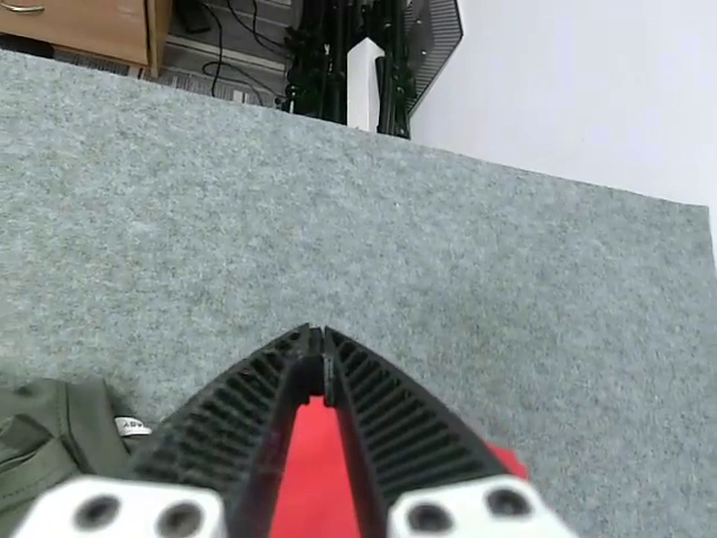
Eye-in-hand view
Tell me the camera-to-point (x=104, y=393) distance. about 27.0 cm
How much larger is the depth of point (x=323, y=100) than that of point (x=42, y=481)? about 89.3 cm
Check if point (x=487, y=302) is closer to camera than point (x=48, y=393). no
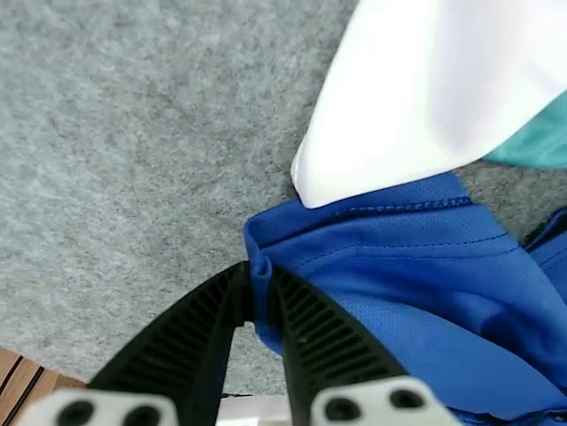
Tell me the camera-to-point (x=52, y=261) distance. about 16.7 cm
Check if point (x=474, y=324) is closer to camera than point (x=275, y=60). no
